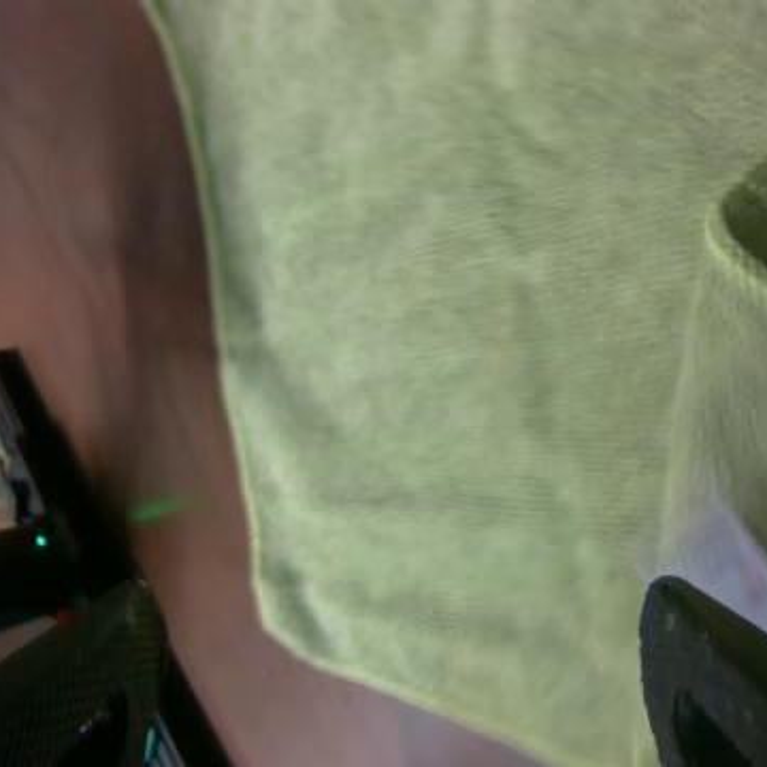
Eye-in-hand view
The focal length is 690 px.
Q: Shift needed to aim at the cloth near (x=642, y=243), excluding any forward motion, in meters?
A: 0.056 m right; 0.034 m up
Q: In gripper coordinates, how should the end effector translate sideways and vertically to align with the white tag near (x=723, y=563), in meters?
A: 0.070 m right; 0.024 m down
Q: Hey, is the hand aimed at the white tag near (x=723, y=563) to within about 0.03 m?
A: No
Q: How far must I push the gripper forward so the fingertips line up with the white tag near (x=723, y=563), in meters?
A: About 0.044 m
